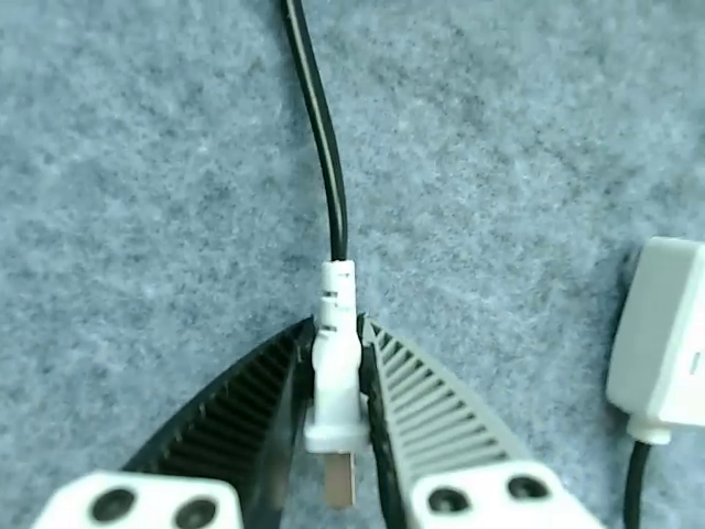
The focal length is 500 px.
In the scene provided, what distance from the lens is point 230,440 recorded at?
0.09 meters

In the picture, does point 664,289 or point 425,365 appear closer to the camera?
point 425,365

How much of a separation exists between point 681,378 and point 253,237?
4.52 inches

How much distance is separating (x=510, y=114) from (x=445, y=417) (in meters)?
0.08

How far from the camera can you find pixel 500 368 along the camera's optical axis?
137 millimetres

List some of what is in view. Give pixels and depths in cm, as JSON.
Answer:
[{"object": "outlet socket", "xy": [661, 342], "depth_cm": 13.1}, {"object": "metal prong", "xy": [339, 481], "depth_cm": 11.2}, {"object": "two-prong plug", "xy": [335, 380], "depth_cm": 11.3}]

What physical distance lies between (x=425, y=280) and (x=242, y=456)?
65 mm

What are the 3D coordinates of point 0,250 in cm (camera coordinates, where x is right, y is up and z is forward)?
(-7.4, 0.3, 10.5)

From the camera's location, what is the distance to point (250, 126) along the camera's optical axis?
0.12m

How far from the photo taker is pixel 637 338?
13.7 centimetres

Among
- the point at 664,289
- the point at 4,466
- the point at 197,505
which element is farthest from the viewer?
the point at 664,289

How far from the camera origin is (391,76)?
124 mm

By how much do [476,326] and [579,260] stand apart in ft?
0.12

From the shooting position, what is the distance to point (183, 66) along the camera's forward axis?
0.365 ft

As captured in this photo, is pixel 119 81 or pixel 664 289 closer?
pixel 119 81

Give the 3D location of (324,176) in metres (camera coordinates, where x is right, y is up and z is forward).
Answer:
(-0.006, 0.020, 0.111)

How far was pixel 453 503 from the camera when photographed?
0.07m

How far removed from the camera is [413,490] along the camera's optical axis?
0.07 m
